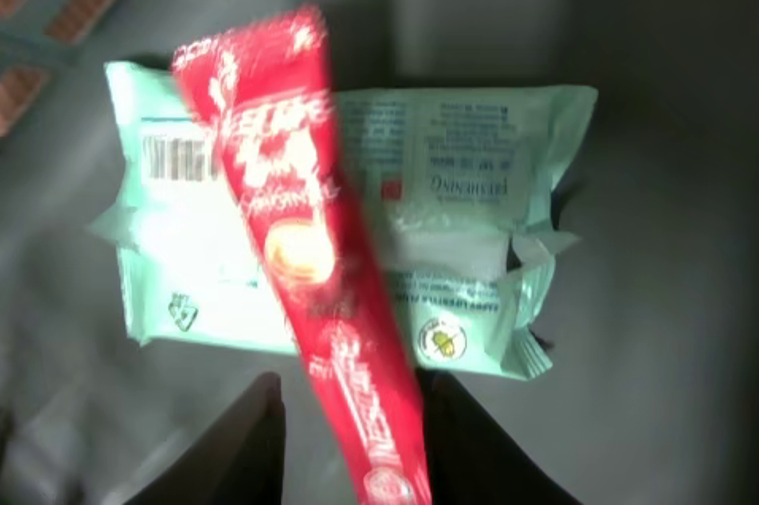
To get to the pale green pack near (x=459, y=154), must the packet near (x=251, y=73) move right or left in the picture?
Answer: Right.
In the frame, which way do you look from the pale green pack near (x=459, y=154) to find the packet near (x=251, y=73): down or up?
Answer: Up.
